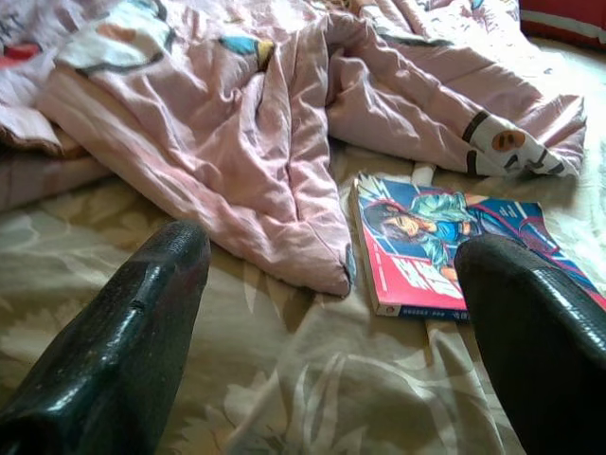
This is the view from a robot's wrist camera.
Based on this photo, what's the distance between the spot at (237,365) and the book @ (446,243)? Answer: Roughly 20.3 centimeters
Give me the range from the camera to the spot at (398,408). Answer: Roughly 25.1 centimeters
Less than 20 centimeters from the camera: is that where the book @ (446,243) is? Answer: Nope
